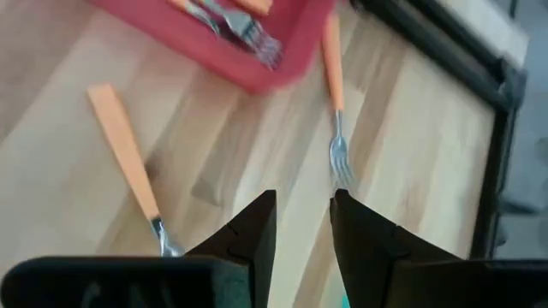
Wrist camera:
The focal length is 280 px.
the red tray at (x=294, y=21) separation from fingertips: 249 millimeters
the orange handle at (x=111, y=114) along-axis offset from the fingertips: 118 millimeters
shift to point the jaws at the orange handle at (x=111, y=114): left: 140 millimeters, up: 10 millimeters
